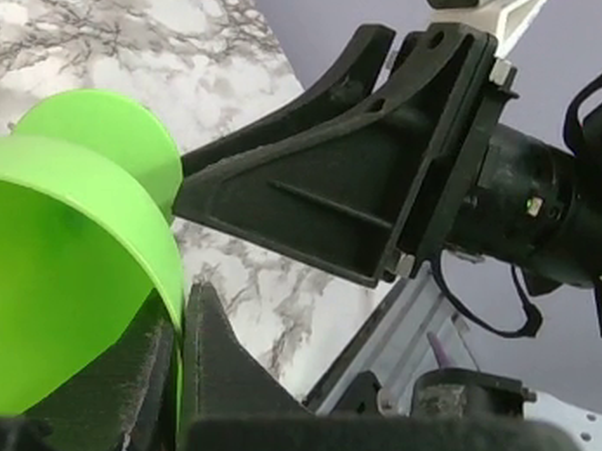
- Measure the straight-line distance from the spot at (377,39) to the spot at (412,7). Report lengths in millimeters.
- approximately 415 mm
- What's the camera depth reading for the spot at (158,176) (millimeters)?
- approximately 259 mm
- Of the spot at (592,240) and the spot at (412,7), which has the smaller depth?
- the spot at (592,240)
